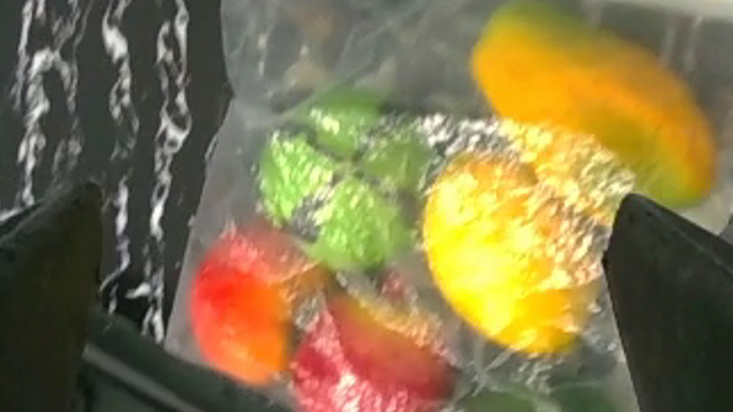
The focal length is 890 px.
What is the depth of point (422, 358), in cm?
38.0
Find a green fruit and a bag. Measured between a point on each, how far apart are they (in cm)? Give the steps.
Green fruit: pixel (342, 171), depth ≈ 37.3 cm
Bag: pixel (449, 112), depth ≈ 38.2 cm
Offset across the image ≈ 5.2 cm
Depth offset = 38.2 - 37.3 = 0.9 cm
Total distance = sqrt(offset across the image^2 + depth offset^2) = sqrt(5.2^2 + 0.9^2) = 5.3 cm
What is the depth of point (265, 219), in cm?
40.0
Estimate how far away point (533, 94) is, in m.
0.34
